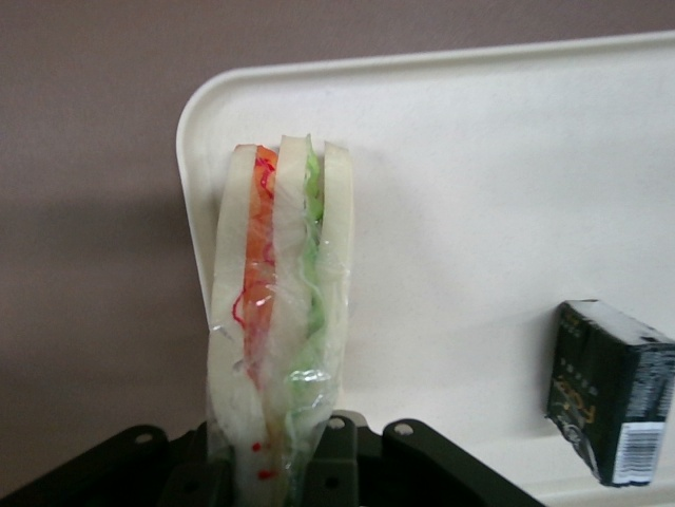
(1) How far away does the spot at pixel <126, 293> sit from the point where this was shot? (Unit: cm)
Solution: 21.4cm from the camera.
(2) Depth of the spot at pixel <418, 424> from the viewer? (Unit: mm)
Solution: Depth: 115mm.
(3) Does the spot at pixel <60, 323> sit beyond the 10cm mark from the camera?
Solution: Yes.
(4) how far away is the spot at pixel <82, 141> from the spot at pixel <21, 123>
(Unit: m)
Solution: Straight line: 0.027m.
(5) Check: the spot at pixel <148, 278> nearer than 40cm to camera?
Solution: Yes.
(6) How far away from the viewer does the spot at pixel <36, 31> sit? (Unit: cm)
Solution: About 18.2cm.
